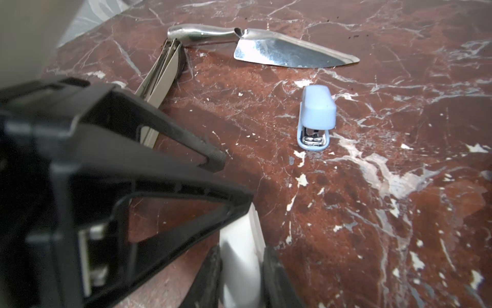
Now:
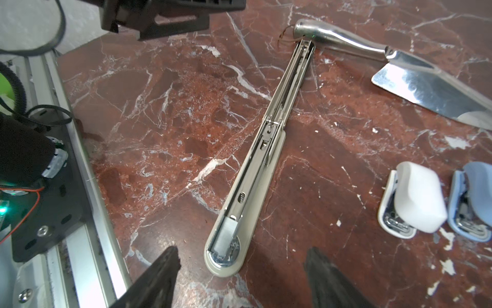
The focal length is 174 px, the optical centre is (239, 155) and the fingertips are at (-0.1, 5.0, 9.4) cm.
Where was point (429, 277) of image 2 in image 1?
[288, 195]
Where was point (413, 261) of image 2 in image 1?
[273, 187]
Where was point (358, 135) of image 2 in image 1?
[227, 102]
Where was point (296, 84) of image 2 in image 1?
[162, 72]
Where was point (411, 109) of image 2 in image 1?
[269, 70]
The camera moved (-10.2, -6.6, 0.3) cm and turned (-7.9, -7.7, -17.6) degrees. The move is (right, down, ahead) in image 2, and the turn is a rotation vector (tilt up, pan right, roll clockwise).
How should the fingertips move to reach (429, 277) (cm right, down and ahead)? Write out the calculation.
Same point in image 1: (288, 195)
Lens distortion: small
Without the rotation = (288, 195) rotated by (7.9, 7.7, 17.6) degrees = (301, 188)
Disparity in x = 301 - 429 = -128 px
Pixels from centre = 301 - 239 = 62 px
Depth = (focal length · move right - pixels from centre · move ahead) / disparity = (174 · (-10.2) - 62 · 0.3) / (-128) = (-1774.8 - 18.6) / (-128) = -1793.4 / (-128) = 14.0 cm
Right of the camera ≈ 15.4 cm
Down from the camera ≈ 9.2 cm
From the fingertips = (right, down, depth) - fingertips = (15.4, 9.2, 14.0) - (-0.1, 5.0, 9.4) = (15.5, 4.2, 4.6) cm
Would closing now pinch that exact spot? no
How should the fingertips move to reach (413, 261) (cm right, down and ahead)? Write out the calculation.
Same point in image 1: (273, 187)
Lens distortion: small
Without the rotation = (273, 187) rotated by (7.9, 7.7, 17.6) degrees = (289, 176)
Disparity in x = 289 - 413 = -124 px
Pixels from centre = 289 - 239 = 50 px
Depth = (focal length · move right - pixels from centre · move ahead) / disparity = (174 · (-10.2) - 50 · 0.3) / (-124) = (-1774.8 - 15) / (-124) = -1789.8 / (-124) = 14.4 cm
Right of the camera ≈ 14.5 cm
Down from the camera ≈ 8.3 cm
From the fingertips = (right, down, depth) - fingertips = (14.5, 8.3, 14.4) - (-0.1, 5.0, 9.4) = (14.6, 3.3, 5.0) cm
Would closing now pinch that exact spot? no
